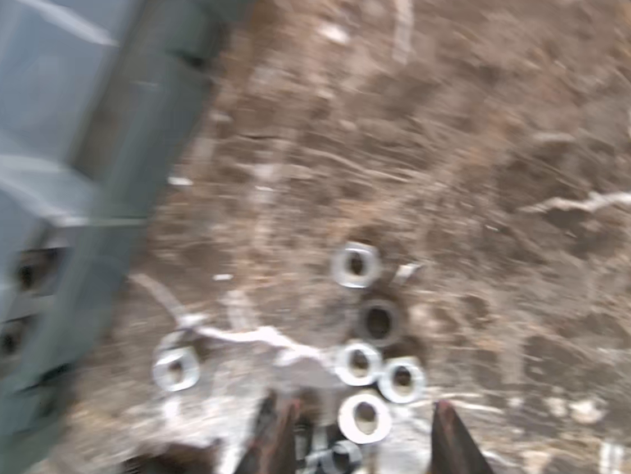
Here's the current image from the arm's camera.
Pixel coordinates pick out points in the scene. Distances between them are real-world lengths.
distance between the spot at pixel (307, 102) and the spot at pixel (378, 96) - 0.04m
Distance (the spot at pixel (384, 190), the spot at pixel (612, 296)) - 0.12m
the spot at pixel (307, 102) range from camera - 0.21m
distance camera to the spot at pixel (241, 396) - 0.22m
